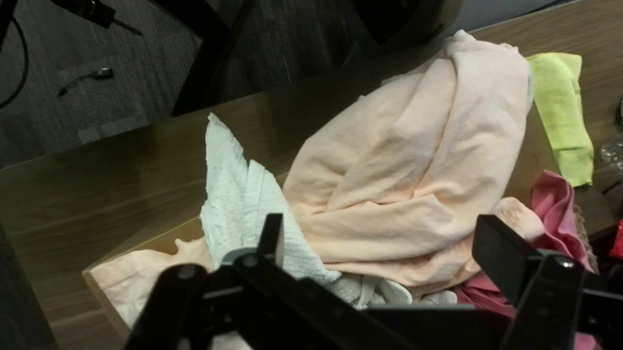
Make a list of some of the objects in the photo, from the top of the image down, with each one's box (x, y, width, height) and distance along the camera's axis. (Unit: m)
peach cloth: [283, 31, 249, 264], 0.298 m
yellow-green cloth: [527, 52, 67, 135], 0.547 m
black cable connector: [57, 67, 57, 30], 1.254 m
cardboard box: [82, 107, 476, 232], 0.330 m
white towel: [201, 114, 212, 193], 0.322 m
pink cloth: [453, 171, 143, 179], 0.324 m
peach cloth: [91, 238, 123, 90], 0.320 m

